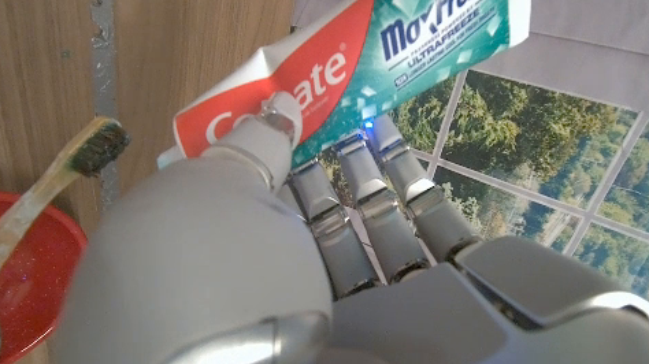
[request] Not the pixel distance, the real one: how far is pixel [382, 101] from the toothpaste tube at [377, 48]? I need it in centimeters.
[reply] 1.9 cm
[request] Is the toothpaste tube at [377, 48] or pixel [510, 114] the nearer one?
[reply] the toothpaste tube at [377, 48]
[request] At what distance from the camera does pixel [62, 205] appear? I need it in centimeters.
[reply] 33.8 cm
